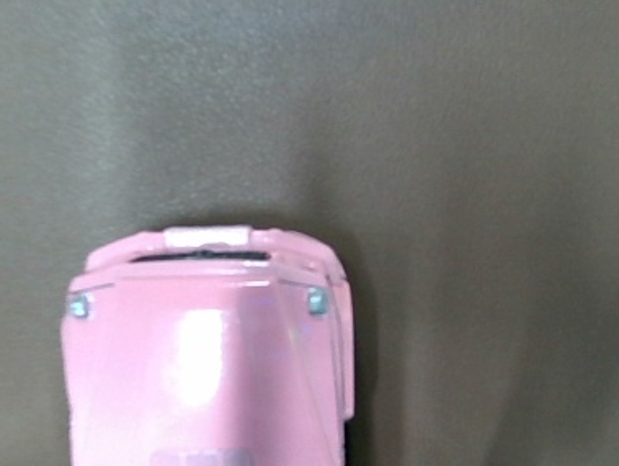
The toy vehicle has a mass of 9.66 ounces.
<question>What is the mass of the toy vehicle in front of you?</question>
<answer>The toy vehicle has a mass of 9.66 ounces.</answer>
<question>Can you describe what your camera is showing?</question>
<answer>A glossy pink toy vehicle, partly cut off by the bottom of the view, sits on a plain grey-brown surface.</answer>
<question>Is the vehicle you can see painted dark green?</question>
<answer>No, the vehicle is pink.</answer>
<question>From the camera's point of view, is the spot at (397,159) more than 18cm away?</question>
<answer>No.</answer>
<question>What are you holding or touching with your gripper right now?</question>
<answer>No gripper is visible in the view, and nothing is seen being held or touched.</answer>
